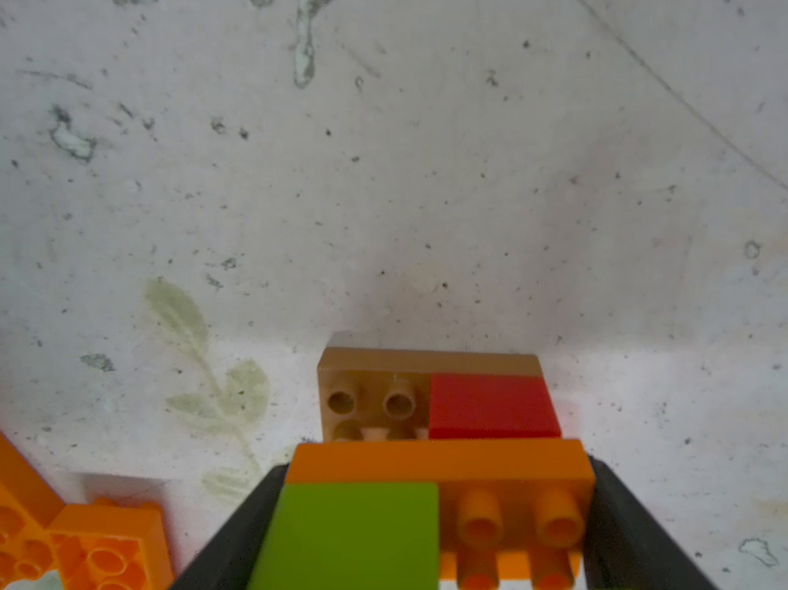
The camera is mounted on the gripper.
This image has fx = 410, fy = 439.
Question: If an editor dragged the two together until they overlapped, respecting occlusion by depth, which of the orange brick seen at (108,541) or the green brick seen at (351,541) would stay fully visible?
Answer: The green brick

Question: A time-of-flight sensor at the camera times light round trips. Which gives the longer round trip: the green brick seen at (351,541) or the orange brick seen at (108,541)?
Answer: The orange brick

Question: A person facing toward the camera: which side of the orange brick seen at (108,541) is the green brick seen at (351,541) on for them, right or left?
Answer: Left

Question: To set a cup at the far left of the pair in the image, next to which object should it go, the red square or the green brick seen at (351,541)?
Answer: The green brick

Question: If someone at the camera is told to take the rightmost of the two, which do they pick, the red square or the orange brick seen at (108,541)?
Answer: The red square

